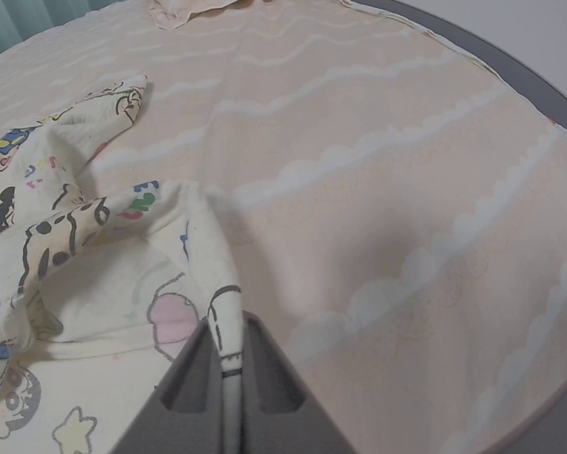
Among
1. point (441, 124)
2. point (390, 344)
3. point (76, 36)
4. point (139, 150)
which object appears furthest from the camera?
point (76, 36)

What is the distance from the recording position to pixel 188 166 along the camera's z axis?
146 mm

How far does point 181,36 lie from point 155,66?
4.03 inches

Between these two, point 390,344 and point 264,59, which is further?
point 264,59

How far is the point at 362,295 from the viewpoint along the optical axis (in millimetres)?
113

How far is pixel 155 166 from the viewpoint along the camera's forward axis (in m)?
0.146

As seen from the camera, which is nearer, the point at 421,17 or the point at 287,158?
the point at 287,158

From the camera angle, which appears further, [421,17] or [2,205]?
[421,17]

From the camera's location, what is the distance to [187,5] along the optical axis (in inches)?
12.11

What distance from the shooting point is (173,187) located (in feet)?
0.345

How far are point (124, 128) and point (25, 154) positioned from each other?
8.5 centimetres

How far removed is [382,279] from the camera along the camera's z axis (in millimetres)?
117

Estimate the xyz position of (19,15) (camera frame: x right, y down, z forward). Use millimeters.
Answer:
(-1179, -959, 467)

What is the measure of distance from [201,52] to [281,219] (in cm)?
24.3

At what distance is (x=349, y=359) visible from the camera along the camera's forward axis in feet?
0.326

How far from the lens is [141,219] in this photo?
10.4 cm

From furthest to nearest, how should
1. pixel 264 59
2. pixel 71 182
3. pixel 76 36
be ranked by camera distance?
pixel 76 36 > pixel 264 59 > pixel 71 182

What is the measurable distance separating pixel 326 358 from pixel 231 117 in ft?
0.523

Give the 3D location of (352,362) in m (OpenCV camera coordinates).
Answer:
(0.029, 0.055, 0.099)

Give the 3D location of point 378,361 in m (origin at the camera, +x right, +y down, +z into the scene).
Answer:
(0.041, 0.055, 0.099)

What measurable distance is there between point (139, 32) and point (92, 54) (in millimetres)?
90

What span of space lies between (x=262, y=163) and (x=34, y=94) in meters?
0.361

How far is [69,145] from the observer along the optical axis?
0.132m
